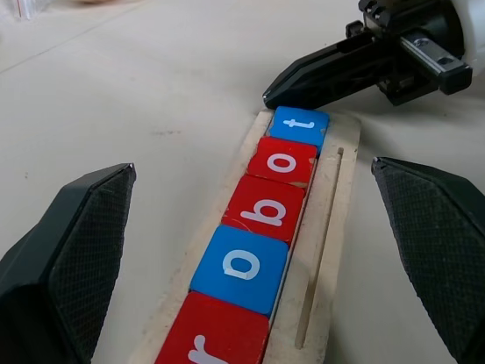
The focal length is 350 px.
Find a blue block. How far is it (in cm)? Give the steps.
Pixel: (246, 285)
Endpoints: (204, 254), (279, 280)
Size in pixels = sqrt((279 - 204)^2 + (280 - 254)^2) = 79 px
Real size ≈ 2.7 cm
Distance from the camera = focal length * real size / size in pixels = 350 * 2.7 / 79 = 12.0 cm
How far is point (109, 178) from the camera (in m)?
0.09
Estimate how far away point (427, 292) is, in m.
0.07
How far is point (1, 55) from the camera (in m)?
0.29
